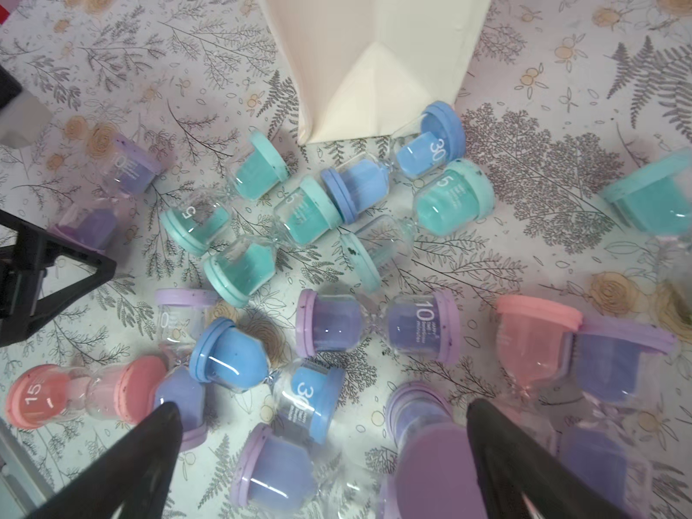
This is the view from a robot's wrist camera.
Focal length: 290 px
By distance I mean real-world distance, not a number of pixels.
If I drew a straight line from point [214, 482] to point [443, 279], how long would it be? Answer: 221 mm
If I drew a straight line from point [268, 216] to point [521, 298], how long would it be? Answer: 194 mm
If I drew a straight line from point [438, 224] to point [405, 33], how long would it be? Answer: 116 mm
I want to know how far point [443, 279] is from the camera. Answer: 226 mm
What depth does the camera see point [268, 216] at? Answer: 251 mm
